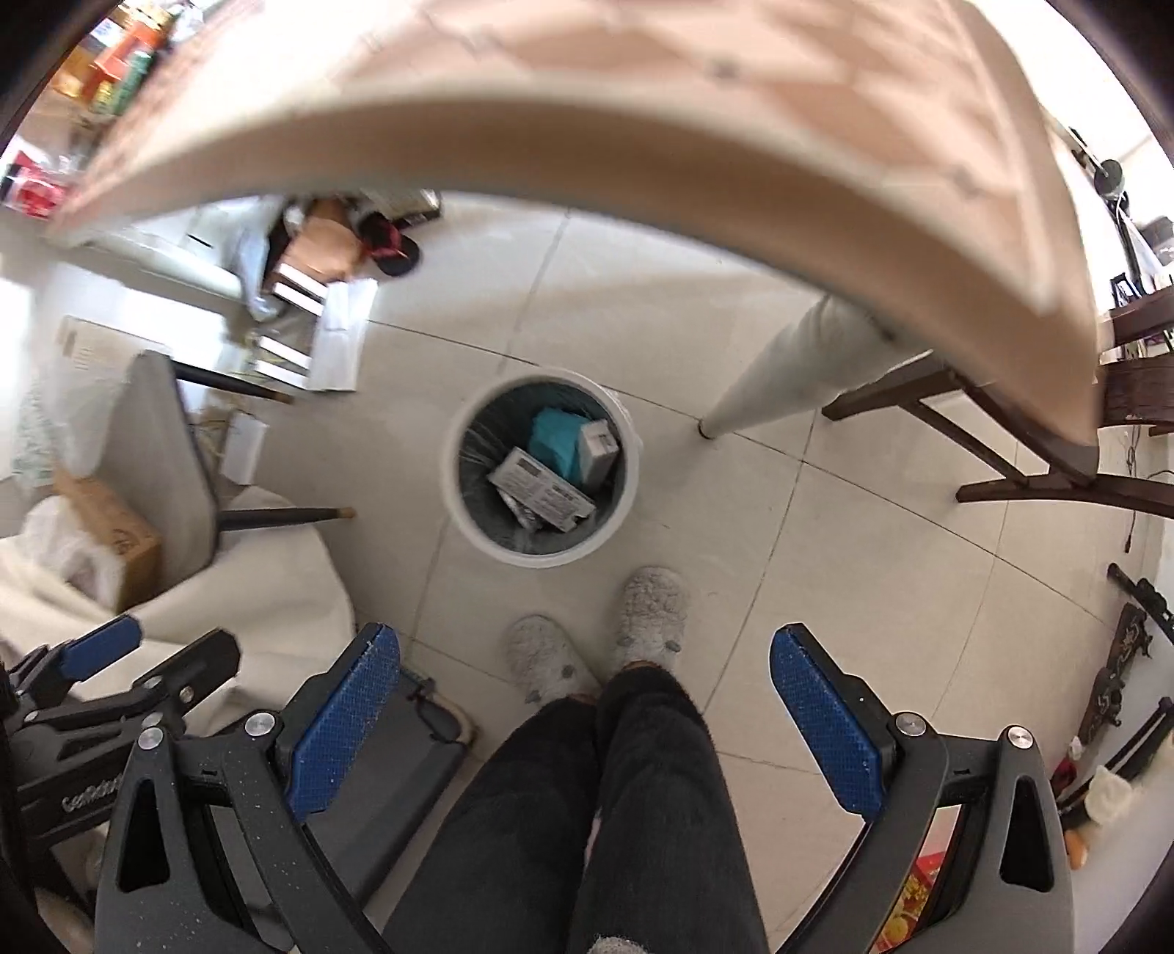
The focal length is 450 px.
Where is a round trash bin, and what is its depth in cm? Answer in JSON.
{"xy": [495, 422], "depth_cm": 61.4}
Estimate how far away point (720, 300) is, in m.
0.774
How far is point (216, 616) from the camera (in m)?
0.471
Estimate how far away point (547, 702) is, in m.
0.701
